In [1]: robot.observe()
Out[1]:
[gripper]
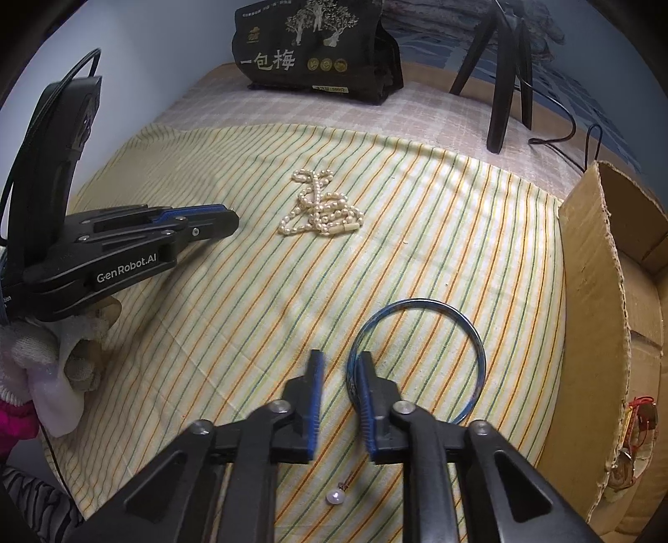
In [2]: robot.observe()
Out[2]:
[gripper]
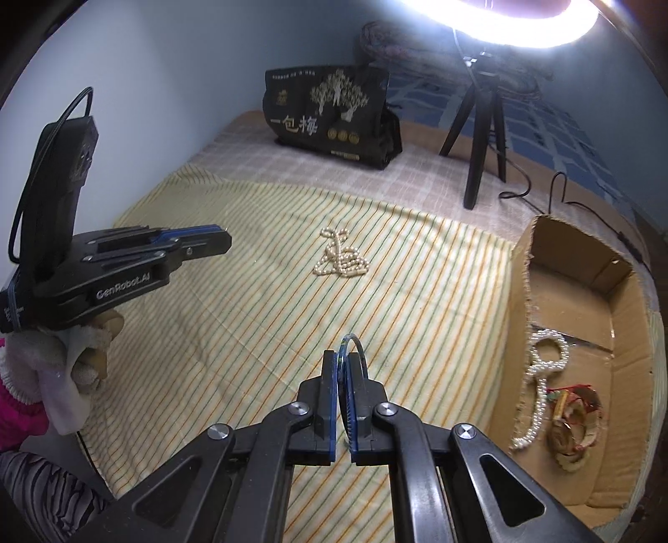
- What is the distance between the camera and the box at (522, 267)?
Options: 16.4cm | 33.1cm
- 16.4cm
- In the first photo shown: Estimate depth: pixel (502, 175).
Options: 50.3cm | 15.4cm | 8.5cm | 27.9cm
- 15.4cm
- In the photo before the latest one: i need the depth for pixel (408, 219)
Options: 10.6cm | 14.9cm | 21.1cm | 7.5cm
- 14.9cm
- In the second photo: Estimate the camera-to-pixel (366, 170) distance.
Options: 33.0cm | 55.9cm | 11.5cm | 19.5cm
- 33.0cm
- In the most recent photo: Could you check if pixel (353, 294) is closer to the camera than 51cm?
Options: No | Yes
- Yes
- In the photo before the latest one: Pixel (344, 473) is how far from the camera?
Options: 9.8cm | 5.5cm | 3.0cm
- 9.8cm
